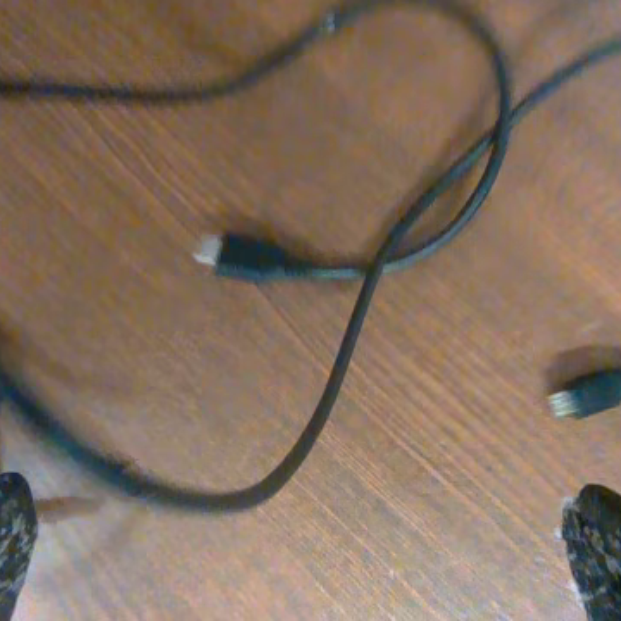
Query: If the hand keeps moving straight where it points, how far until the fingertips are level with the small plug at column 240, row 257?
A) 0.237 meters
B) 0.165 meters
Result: B
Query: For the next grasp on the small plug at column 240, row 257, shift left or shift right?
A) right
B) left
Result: B
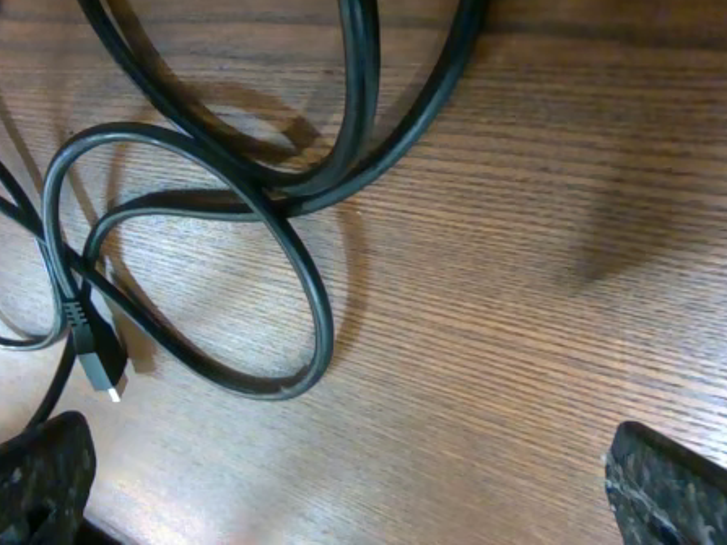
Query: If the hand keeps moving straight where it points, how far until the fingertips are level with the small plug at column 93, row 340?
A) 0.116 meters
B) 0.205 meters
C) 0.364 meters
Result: A
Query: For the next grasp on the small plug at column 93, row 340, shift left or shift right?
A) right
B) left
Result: B
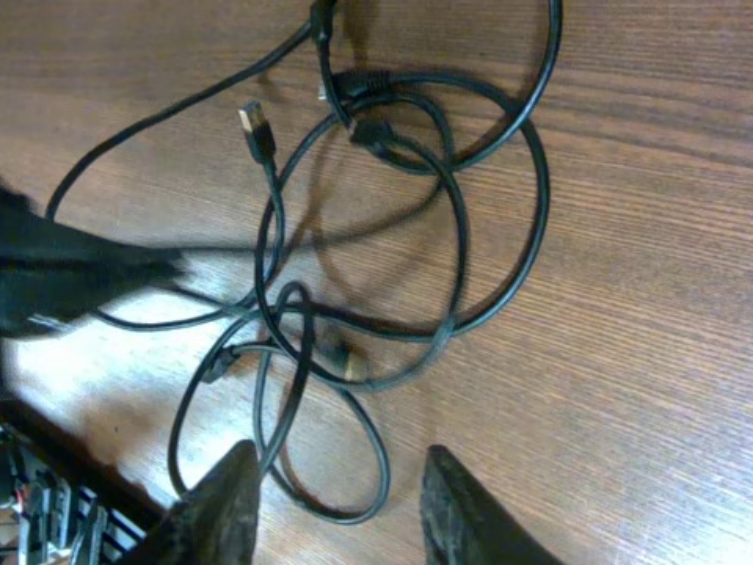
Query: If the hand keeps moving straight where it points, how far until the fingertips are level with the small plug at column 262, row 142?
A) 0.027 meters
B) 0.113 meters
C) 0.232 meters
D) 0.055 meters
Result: C
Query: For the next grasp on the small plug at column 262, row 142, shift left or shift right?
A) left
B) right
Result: A
